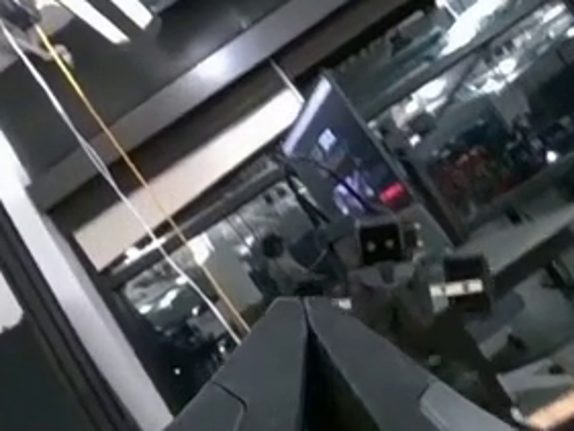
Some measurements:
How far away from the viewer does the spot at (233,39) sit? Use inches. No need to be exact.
155 in

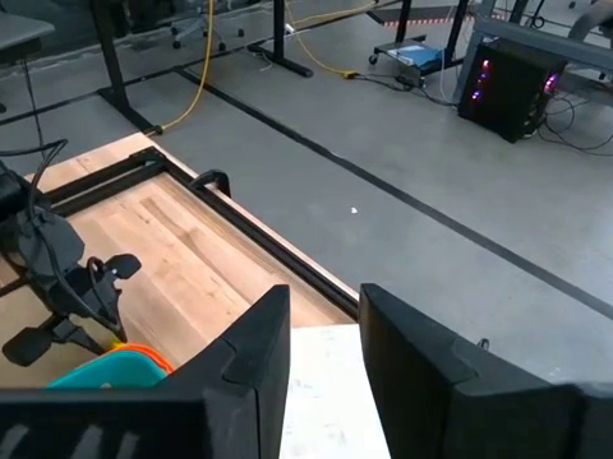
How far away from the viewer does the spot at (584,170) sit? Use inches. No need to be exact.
107 in

